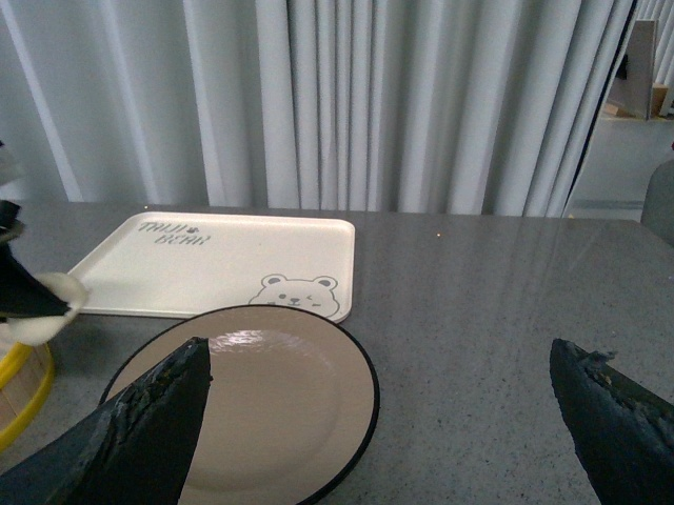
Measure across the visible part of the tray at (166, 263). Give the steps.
Actual size ≈ 37.2 cm
Opposite edges: (82, 261), (352, 272)
Size in the image = √((352 − 82)² + (272 − 261)²) = 270 px
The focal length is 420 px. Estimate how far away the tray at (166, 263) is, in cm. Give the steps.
Distance from the camera = focal length × actual size / size in the image = 420 × 37.2 / 270 = 57.9 cm
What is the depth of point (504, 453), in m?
0.338
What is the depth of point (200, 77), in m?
0.634
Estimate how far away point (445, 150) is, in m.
0.717
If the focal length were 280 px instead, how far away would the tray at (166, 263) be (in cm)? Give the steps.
Distance from the camera = focal length × actual size / size in the image = 280 × 37.2 / 270 = 38.6 cm
